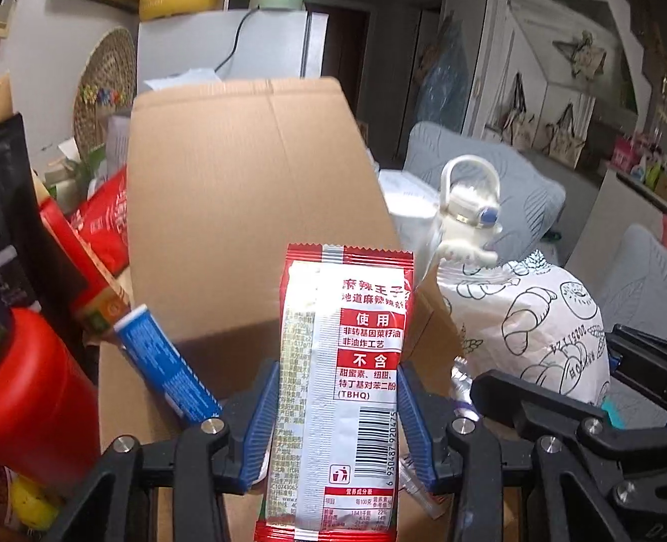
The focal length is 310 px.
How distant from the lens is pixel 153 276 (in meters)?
0.19

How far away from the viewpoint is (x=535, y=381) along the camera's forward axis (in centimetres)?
8.5

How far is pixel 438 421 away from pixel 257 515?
0.611 ft

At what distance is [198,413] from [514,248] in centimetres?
53.4

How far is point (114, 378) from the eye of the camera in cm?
13.6

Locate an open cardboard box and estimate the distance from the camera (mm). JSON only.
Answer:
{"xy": [256, 208], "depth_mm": 234}

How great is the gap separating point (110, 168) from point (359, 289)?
1.301 ft

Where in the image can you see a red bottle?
(20, 399)

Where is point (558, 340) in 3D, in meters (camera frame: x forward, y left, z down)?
(0.085, -0.079, 0.023)

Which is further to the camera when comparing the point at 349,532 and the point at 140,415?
the point at 140,415

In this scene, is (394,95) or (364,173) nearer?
(364,173)

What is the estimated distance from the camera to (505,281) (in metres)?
0.10

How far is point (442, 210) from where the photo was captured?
390mm

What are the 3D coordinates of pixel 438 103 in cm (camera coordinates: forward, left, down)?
(169.1, -67.0, -108.5)

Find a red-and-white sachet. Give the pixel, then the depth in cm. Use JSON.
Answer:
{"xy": [338, 389], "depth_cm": 11.0}

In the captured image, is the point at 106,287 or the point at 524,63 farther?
the point at 524,63

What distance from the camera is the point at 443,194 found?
380mm

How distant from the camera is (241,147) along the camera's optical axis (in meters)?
0.24

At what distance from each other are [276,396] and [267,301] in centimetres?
12.0

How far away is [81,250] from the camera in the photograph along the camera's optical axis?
0.17 meters

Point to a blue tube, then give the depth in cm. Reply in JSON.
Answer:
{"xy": [163, 364], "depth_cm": 16.0}
